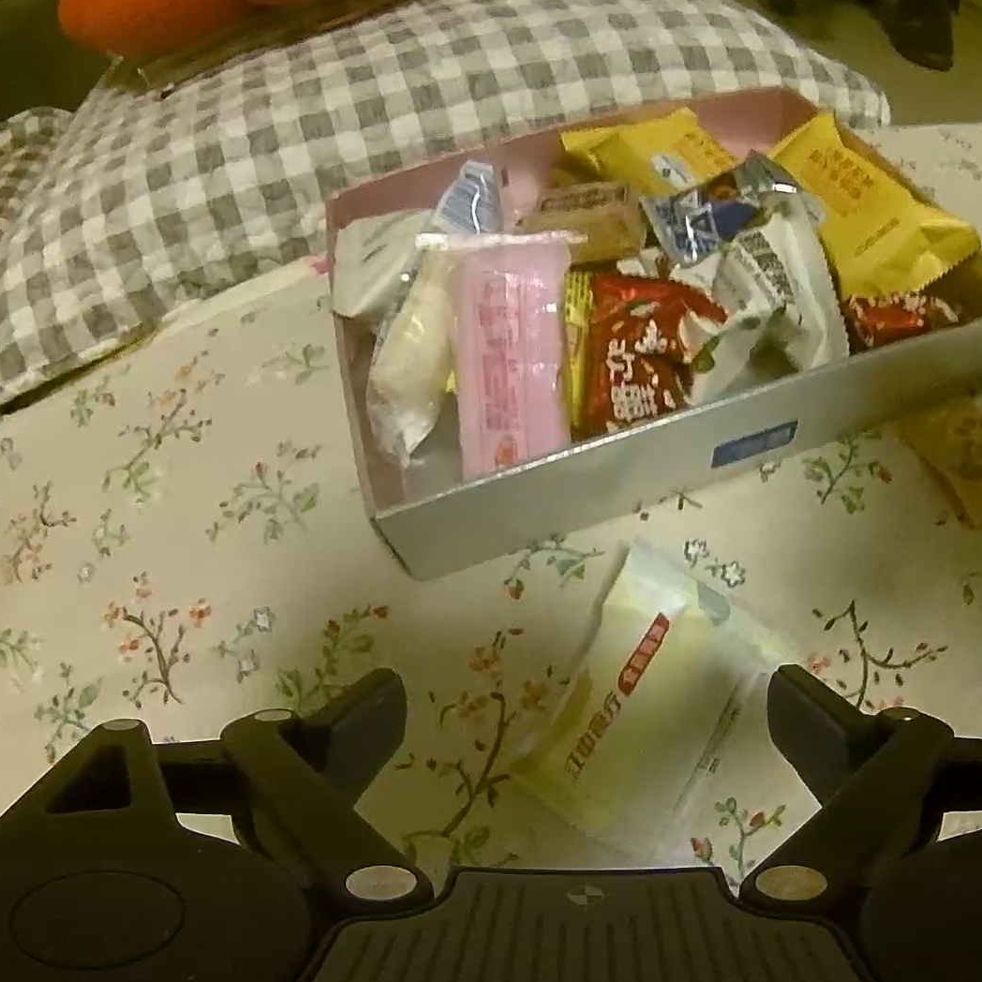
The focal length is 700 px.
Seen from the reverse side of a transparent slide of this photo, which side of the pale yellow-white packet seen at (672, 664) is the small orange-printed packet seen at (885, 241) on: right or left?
Left
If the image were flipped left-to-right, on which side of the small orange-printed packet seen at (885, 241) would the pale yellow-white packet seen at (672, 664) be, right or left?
Right
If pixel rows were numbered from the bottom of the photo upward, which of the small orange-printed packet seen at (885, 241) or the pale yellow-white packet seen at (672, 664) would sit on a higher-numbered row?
The small orange-printed packet
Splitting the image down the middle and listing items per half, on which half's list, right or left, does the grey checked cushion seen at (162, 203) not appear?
Right
